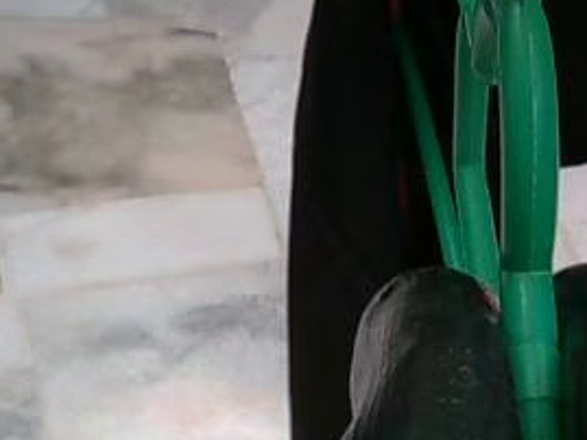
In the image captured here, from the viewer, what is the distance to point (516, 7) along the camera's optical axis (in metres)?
0.086

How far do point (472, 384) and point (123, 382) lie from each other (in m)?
0.882

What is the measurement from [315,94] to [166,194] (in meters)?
0.871

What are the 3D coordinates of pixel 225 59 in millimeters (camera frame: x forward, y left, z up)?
(1170, 82, 205)

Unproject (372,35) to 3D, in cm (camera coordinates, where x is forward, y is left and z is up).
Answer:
(18.6, -1.7, 3.9)

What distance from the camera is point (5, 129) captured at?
1.130 meters

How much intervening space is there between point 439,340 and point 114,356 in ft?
2.926

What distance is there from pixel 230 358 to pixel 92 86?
429 millimetres

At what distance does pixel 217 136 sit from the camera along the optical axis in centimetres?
109.7

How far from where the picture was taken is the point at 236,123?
110.6cm

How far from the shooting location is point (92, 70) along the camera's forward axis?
1.176 m

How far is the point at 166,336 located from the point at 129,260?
107 mm

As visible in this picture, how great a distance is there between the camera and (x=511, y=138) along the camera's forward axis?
81mm

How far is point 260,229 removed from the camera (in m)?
1.010

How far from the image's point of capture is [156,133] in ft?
3.629

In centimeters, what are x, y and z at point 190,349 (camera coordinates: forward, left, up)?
(93.2, 10.1, -13.4)

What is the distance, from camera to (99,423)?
0.896 metres
